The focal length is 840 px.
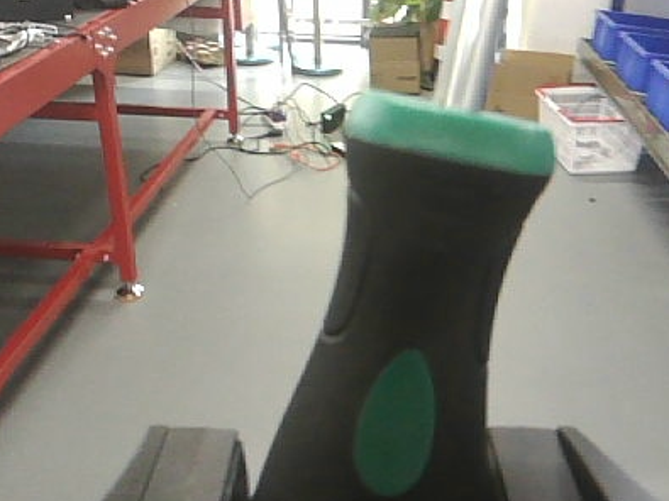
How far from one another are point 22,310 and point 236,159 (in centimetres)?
130.2

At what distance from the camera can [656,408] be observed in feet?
6.405

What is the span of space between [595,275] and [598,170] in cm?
87.5

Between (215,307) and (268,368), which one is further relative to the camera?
(215,307)

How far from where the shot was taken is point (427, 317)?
9.3 centimetres

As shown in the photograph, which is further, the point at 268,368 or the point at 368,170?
the point at 268,368

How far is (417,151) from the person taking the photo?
0.087 meters

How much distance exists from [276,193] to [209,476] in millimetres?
3011

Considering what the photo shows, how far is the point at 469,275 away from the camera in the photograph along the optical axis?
3.65 inches

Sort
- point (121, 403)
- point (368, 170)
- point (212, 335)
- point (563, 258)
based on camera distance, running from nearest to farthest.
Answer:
point (368, 170) → point (121, 403) → point (212, 335) → point (563, 258)

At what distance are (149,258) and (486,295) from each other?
2594mm

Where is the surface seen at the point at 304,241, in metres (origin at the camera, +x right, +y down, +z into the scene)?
(-0.100, -0.030, 2.733)

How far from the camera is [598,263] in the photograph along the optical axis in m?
2.618

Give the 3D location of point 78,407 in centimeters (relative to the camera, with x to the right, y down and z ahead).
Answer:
(-59.0, 36.3, 195.7)

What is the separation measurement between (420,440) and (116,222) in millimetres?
2282

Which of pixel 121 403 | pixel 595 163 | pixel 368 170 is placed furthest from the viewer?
pixel 595 163

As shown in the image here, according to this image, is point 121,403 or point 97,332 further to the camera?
point 97,332

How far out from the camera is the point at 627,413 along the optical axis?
76.13 inches

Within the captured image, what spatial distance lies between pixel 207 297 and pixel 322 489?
234.6cm

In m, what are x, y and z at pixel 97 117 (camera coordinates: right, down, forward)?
(-0.595, -0.334, 2.141)

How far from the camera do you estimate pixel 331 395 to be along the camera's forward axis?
9.2 cm

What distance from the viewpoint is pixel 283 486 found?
9.4cm

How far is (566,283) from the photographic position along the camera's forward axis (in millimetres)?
2495
